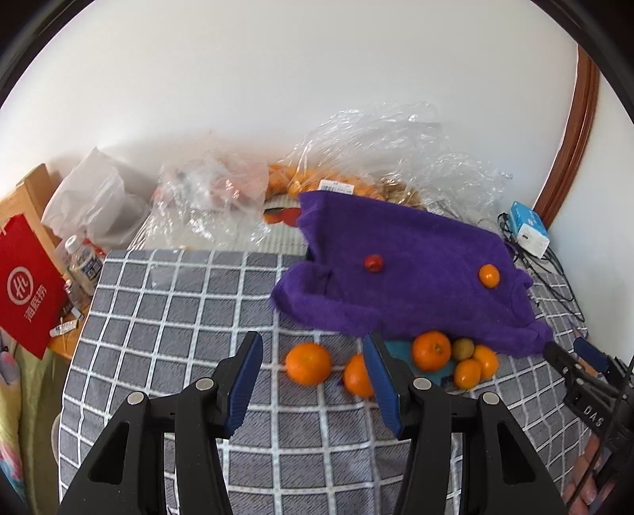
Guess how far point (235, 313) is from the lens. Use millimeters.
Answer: About 243 mm.
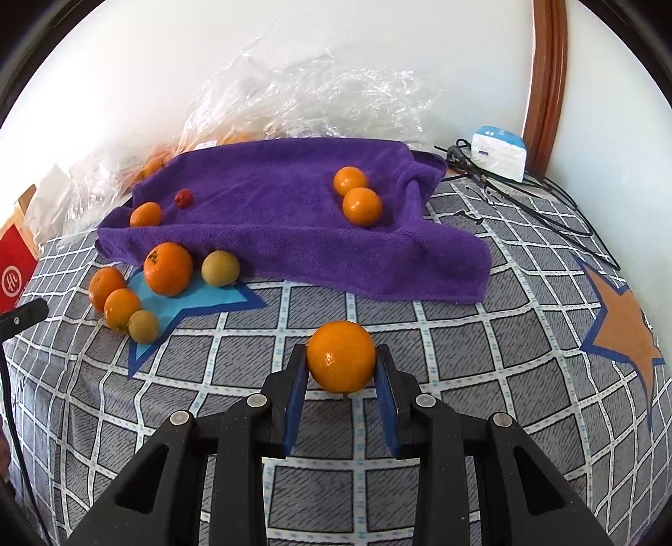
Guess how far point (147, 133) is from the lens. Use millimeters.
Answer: About 368 mm.
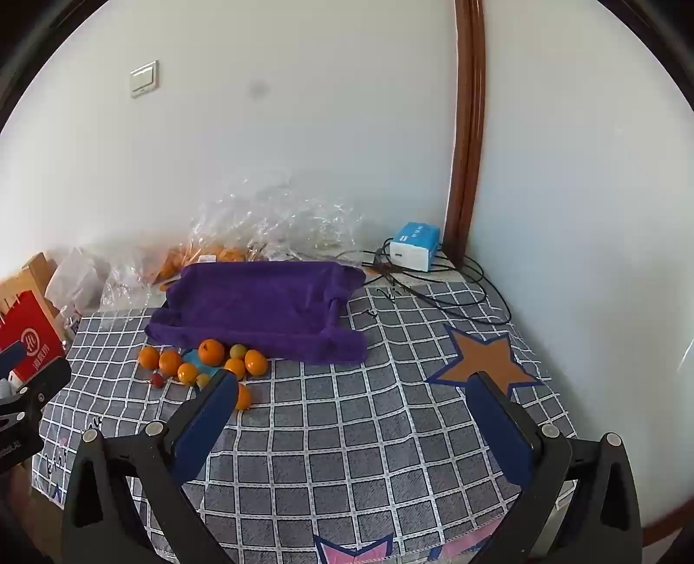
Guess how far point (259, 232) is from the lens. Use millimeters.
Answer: About 586 mm.
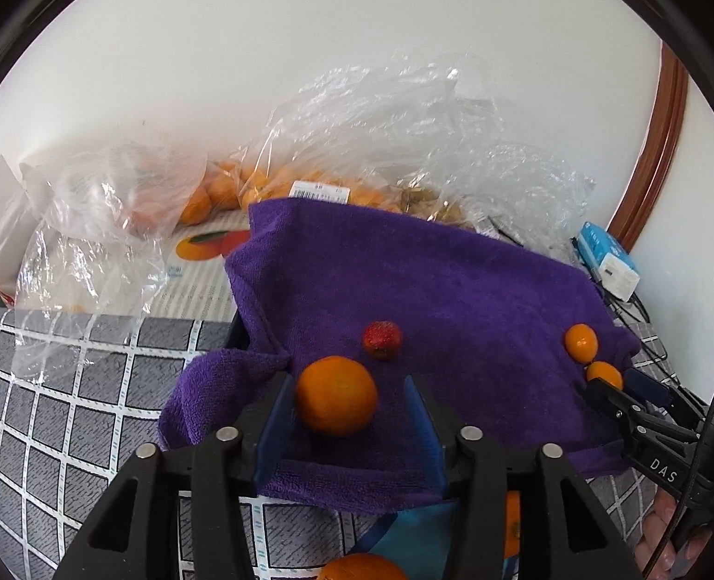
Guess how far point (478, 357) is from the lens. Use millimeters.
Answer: About 180 mm.
